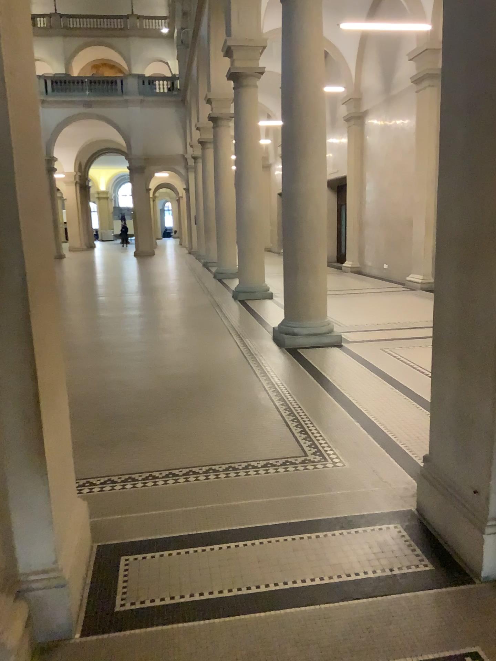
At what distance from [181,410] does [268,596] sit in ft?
7.69

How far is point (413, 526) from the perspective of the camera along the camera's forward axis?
268cm

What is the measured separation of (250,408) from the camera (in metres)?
4.44

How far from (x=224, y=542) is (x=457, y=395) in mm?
1282

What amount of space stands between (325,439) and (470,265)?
180cm

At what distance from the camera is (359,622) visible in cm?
207

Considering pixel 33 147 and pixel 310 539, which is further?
pixel 310 539

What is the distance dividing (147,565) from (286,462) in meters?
1.26

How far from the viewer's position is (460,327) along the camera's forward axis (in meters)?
2.47

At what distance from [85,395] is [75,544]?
2.66m

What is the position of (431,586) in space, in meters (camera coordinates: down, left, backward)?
(1.08, -0.76, -2.26)

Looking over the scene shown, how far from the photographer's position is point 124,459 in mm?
3570

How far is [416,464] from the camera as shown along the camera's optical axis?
11.0 feet

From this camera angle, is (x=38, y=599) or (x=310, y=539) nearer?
(x=38, y=599)

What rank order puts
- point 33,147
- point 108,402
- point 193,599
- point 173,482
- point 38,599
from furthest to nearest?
1. point 108,402
2. point 173,482
3. point 193,599
4. point 38,599
5. point 33,147

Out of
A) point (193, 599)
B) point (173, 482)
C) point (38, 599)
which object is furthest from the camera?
point (173, 482)

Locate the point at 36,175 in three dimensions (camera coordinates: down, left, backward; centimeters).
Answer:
(-51, 72, -189)

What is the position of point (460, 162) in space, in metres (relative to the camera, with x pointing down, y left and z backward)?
(-0.68, -0.90, -2.33)

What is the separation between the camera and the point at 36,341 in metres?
1.98

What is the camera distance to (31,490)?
6.64 ft

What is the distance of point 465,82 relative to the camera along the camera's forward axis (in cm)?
224

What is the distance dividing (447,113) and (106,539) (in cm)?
248
